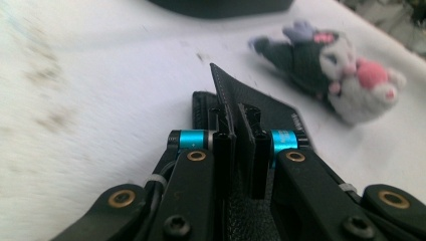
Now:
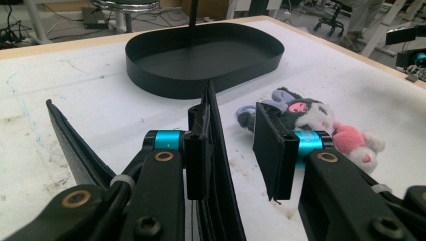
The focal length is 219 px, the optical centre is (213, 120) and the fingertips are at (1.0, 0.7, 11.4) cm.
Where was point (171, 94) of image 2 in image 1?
[178, 8]
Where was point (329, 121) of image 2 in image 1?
[353, 54]
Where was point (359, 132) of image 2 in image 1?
[383, 69]
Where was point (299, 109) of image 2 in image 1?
[324, 39]
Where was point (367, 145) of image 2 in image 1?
[391, 82]
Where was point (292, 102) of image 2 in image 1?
[316, 31]
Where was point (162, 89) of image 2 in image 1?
[169, 2]
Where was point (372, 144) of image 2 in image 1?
[395, 82]
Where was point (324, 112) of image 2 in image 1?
[349, 45]
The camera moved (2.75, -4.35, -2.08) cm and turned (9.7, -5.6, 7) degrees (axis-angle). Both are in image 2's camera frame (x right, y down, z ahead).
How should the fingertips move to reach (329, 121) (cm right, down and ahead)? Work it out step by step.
Same point in image 1: (353, 54)
Lens distortion: small
Corrected for the turn = (353, 54) rotated by (-9.7, 5.6, -7) degrees = (371, 72)
Disparity in y = 72 - 121 = -49 px
Pixels from centre = 72 - 120 = -48 px
Depth = (focal length · move down - pixels from centre · move ahead) / disparity = (219 · (-4.35) - (-48) · (-2.08)) / (-49) = (-952.65 - 99.84) / (-49) = -1052.49 / (-49) = 21.5 cm
Right of the camera = (x - centre x) · depth / focal length = (329 - 213) · 21.5 / 219 = 11.4 cm
Down from the camera = (y - centre y) · depth / focal length = (121 - 120) · 21.5 / 219 = 0.1 cm
From the fingertips = (right, down, depth) - fingertips = (11.4, 0.1, 21.5) - (1.0, 0.7, 11.4) = (10.4, -0.6, 10.1) cm
Between the fingers? no
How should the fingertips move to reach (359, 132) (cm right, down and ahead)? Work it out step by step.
Same point in image 1: (383, 69)
Lens distortion: small
Corrected for the turn = (383, 69) rotated by (-9.7, 5.6, -7) degrees = (408, 82)
Disparity in y = 82 - 132 = -50 px
Pixels from centre = 82 - 120 = -38 px
Depth = (focal length · move down - pixels from centre · move ahead) / disparity = (219 · (-4.35) - (-38) · (-2.08)) / (-50) = (-952.65 - 79.04) / (-50) = -1031.69 / (-50) = 20.6 cm
Right of the camera ≈ 13.9 cm
Down from the camera ≈ 1.1 cm
From the fingertips = (right, down, depth) - fingertips = (13.9, 1.1, 20.6) - (1.0, 0.7, 11.4) = (12.9, 0.4, 9.2) cm
Between the fingers? no
